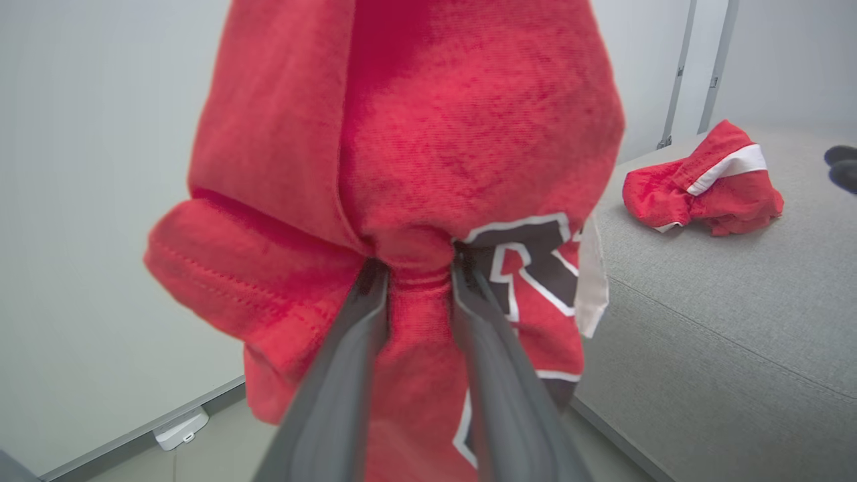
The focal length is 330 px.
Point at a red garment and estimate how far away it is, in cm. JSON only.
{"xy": [412, 121], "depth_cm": 7.9}
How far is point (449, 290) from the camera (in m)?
0.094
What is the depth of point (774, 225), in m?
0.431
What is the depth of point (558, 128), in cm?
8.3
